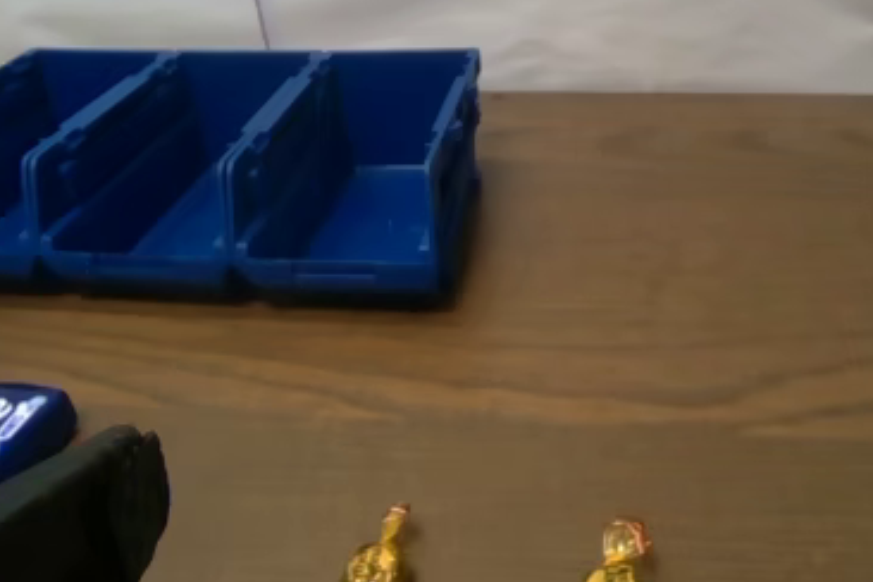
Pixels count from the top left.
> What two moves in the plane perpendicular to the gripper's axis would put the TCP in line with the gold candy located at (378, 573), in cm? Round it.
Aligning the claw with the gold candy located at (378, 573) in the gripper's frame takes 5 centimetres to the left and 16 centimetres down.
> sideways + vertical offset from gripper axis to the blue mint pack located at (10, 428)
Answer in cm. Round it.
The gripper should go 20 centimetres to the left and 14 centimetres down.
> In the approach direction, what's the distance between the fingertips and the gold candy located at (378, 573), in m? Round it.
0.09 metres ahead.
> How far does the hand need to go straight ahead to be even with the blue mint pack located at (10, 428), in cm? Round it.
The blue mint pack located at (10, 428): 14 centimetres.
